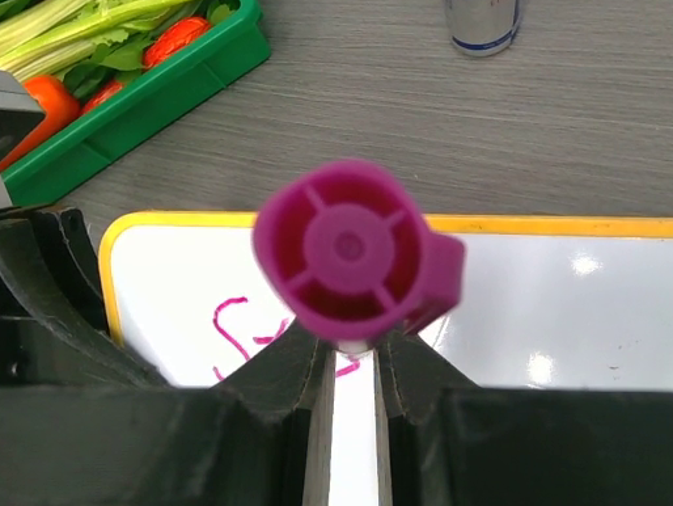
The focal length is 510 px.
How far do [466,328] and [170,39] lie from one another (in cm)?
36.2

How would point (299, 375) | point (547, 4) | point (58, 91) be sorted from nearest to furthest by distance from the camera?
point (299, 375) < point (547, 4) < point (58, 91)

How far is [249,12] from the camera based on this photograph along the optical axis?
388mm

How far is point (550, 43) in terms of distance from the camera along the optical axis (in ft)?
1.191

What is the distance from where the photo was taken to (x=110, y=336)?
24.0 centimetres

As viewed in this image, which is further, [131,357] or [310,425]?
[131,357]

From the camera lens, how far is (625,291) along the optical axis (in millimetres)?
157

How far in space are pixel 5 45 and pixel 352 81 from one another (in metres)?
0.283

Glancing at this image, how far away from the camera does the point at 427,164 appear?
1.215ft

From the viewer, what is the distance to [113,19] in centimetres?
41.6

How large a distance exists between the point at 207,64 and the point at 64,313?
0.262 metres

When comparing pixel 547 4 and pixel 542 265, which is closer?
pixel 542 265

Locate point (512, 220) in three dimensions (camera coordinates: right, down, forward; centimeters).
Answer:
(5.8, -1.1, 16.5)

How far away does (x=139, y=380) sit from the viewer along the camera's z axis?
0.225 m

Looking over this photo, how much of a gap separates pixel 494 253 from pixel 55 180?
416mm

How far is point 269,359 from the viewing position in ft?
0.315

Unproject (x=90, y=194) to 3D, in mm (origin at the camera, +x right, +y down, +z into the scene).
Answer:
(-221, -53, 473)
